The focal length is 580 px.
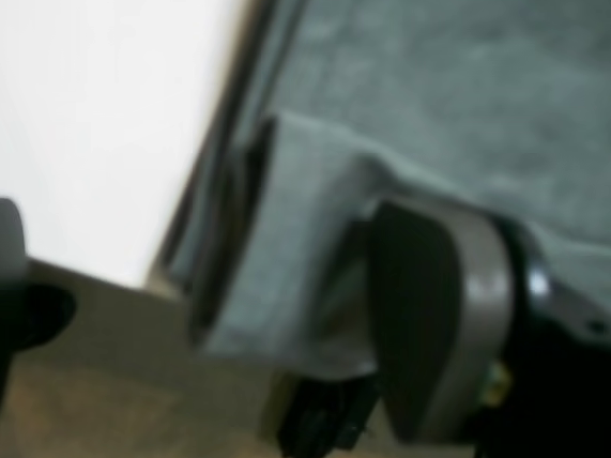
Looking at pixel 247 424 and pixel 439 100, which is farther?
pixel 247 424

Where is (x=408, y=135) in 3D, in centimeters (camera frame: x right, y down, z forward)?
(2.2, -2.1, 13.8)

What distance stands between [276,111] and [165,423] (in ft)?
3.096

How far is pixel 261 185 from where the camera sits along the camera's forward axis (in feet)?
0.399

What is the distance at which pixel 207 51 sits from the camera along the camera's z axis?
125 millimetres

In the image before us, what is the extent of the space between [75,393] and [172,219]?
911 millimetres

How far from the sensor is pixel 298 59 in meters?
0.126

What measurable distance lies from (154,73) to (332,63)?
3.8cm

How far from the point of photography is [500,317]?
0.242 ft

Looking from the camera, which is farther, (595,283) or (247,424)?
(247,424)

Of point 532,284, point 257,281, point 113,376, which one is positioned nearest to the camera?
point 532,284

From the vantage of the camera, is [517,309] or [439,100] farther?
[439,100]

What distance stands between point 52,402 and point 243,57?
95.6 cm

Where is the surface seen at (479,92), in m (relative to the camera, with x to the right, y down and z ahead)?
(0.037, -0.030, 0.139)

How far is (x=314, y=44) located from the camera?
0.126 m

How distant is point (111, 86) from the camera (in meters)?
0.123

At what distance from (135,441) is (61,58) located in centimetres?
97.3

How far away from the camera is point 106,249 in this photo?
0.431 ft

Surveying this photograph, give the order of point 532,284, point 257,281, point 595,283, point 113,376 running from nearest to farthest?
point 532,284 < point 257,281 < point 595,283 < point 113,376

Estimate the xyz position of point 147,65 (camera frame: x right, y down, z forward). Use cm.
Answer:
(-3.4, -3.5, 12.3)

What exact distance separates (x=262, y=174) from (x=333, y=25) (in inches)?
1.34

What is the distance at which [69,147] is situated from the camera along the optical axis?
0.407 feet

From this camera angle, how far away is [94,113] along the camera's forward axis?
0.404 ft
